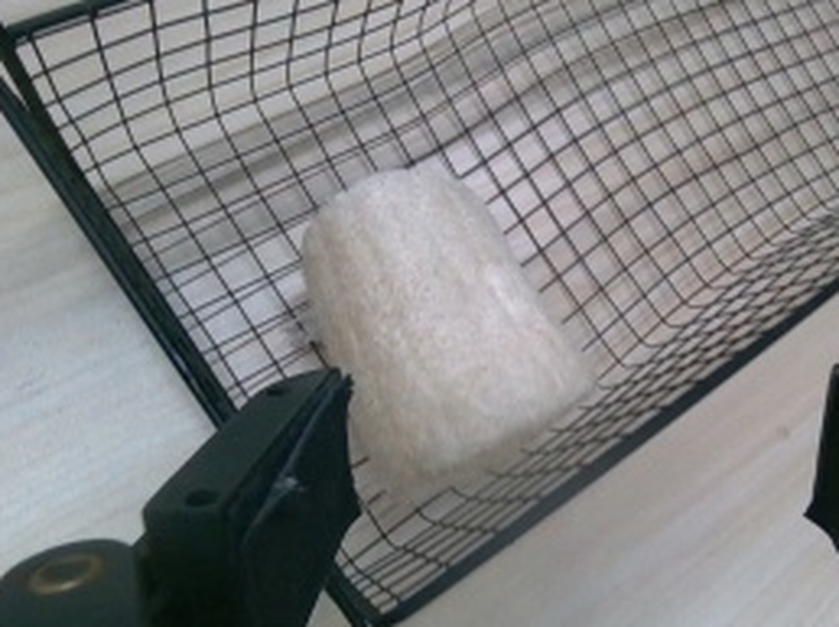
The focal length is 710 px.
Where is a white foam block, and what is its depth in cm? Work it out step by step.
Pixel: (456, 355)
Endpoints: (337, 195), (506, 458)
Size in the image = √((506 − 337)² + (458 − 195)²) = 313 px
Actual size ≈ 8.1 cm
Distance = focal length × actual size / size in the image = 710 × 8.1 / 313 = 18.4 cm
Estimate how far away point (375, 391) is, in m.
0.177
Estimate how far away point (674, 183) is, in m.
0.288
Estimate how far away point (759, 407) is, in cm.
28.4
